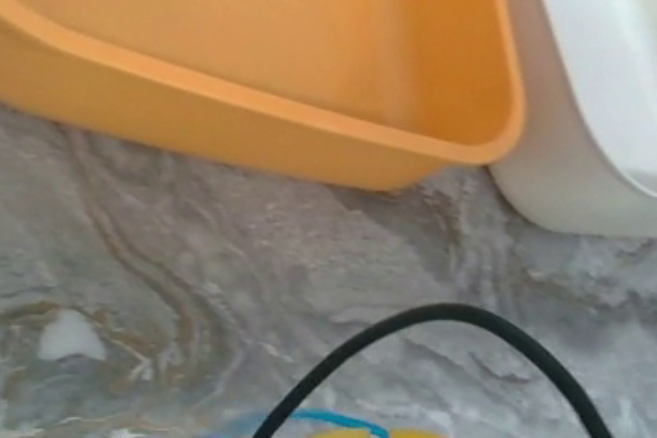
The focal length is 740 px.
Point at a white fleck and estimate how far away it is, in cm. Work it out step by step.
Pixel: (70, 335)
Edge pixels: (42, 335), (96, 335)
Size in the image = 96 − 42 = 54 px
Actual size ≈ 1.7 cm
Distance from the camera = focal length × actual size / size in the image = 740 × 1.7 / 54 = 23.3 cm
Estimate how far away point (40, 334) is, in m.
0.242
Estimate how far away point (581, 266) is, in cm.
43.7
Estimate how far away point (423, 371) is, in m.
0.334
